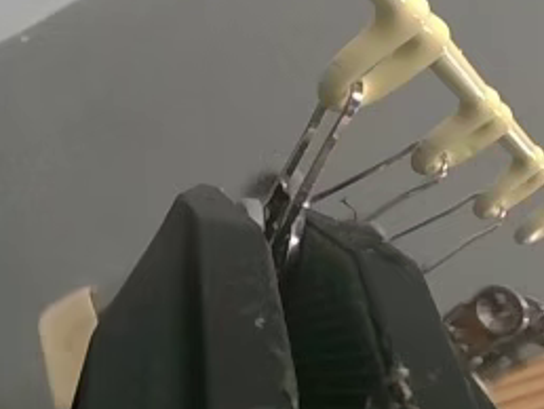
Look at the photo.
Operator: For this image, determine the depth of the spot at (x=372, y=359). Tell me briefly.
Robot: Estimated at 7.0 cm.
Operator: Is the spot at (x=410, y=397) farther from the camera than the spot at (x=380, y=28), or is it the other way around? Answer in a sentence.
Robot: The spot at (x=380, y=28) lies farther out.
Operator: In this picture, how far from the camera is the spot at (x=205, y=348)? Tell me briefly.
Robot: Approximately 6.5 cm.
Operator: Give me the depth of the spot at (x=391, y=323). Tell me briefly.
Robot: 7.3 cm, roughly.
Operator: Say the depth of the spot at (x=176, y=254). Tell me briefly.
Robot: Depth: 7.6 cm.
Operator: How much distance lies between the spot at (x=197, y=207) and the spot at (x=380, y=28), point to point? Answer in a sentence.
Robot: That's roughly 3.0 cm.
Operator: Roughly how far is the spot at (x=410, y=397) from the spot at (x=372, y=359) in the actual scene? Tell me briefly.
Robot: Best guess: 0.5 cm.
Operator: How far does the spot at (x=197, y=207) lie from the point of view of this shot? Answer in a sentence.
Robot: Its depth is about 8.1 cm.
